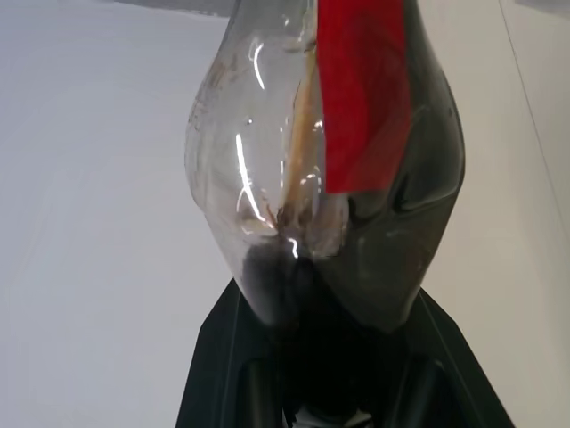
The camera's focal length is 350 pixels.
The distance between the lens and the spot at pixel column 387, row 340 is 6.6 cm.
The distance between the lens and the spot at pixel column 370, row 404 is 6.8 cm.
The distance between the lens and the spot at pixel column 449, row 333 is 6.8 cm.
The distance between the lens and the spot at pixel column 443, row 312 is 7.4 cm.
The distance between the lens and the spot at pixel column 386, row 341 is 6.6 cm.
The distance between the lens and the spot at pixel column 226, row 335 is 6.5 cm.
